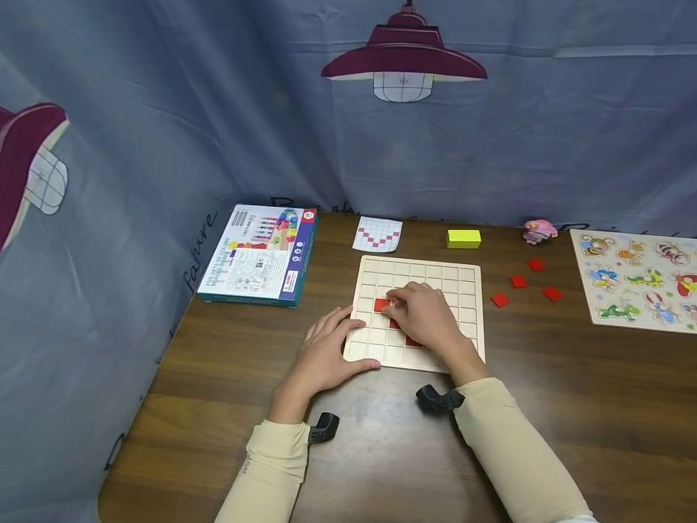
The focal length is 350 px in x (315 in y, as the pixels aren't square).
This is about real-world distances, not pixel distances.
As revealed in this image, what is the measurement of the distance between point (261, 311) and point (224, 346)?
0.276ft

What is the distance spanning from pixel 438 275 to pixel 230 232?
0.406 meters

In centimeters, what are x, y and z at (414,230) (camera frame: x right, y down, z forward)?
(13.6, -7.1, 71.0)

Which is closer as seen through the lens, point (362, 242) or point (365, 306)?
point (365, 306)

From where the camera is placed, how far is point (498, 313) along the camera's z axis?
0.588m

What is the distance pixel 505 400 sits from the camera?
0.421 m

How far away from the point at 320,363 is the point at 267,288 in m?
0.177

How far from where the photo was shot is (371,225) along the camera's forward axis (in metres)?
0.724

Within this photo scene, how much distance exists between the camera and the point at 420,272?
2.107 feet

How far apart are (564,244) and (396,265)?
0.339 metres

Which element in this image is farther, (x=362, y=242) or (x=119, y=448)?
(x=362, y=242)

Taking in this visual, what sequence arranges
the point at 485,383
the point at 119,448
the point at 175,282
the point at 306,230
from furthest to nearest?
the point at 306,230 > the point at 175,282 > the point at 119,448 > the point at 485,383

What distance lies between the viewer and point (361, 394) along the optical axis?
1.742ft

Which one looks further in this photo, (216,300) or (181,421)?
(216,300)

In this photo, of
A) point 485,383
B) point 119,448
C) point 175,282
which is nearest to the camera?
point 485,383

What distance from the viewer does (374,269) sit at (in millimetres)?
653

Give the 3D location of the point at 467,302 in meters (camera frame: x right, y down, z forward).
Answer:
(0.209, 0.079, 0.601)

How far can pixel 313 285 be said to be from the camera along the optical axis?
653mm

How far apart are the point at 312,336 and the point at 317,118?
36.9 centimetres

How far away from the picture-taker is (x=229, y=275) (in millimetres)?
630

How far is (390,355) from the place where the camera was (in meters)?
0.564

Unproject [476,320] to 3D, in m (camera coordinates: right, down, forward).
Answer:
(0.217, 0.111, 0.582)

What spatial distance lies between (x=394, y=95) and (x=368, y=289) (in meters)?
0.346
